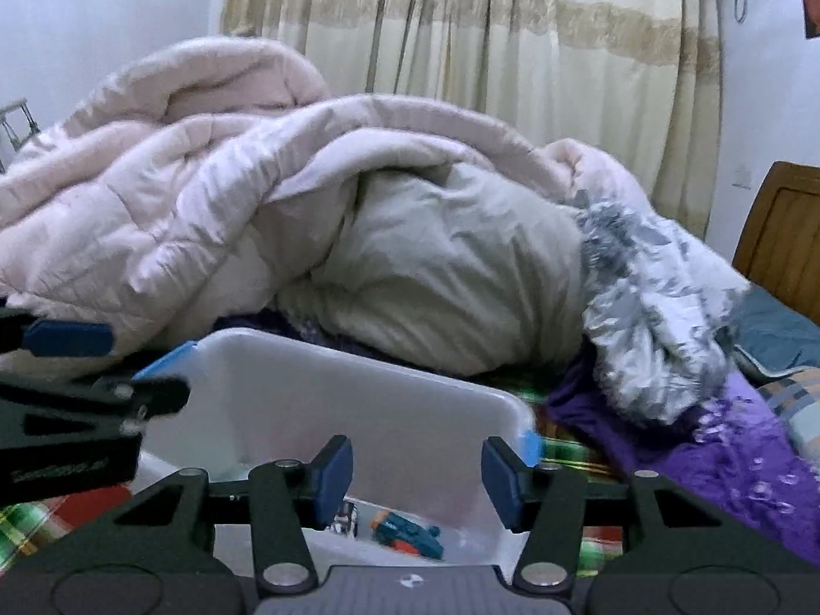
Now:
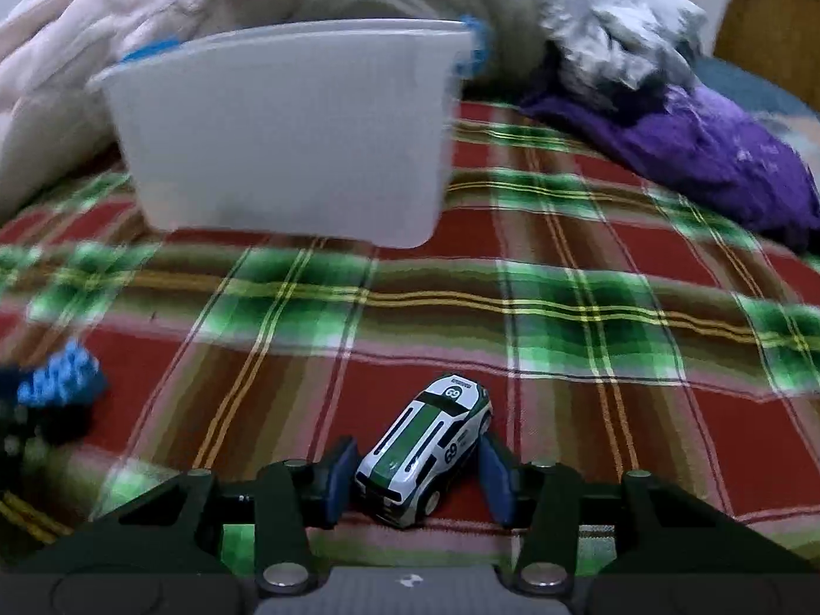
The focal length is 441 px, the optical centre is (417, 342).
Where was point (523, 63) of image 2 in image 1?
[557, 350]
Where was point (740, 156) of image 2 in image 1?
[758, 489]
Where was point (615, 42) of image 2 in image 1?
[659, 351]
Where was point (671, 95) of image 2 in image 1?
[704, 419]
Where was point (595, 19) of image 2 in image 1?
[642, 320]
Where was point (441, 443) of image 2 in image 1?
out of view
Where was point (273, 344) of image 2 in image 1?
out of view
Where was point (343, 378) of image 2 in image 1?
out of view
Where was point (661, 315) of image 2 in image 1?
out of view
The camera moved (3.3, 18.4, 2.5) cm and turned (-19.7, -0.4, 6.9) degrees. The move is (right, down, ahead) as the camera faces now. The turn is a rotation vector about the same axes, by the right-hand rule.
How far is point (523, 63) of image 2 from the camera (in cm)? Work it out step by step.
Match in image 1: (557, 350)
Lens distortion: too large to triangulate
Depth by eye ~ 51.2 cm
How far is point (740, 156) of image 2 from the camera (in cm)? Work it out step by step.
Match in image 1: (758, 489)
Lens distortion: too large to triangulate
Depth by eye ~ 33.6 cm
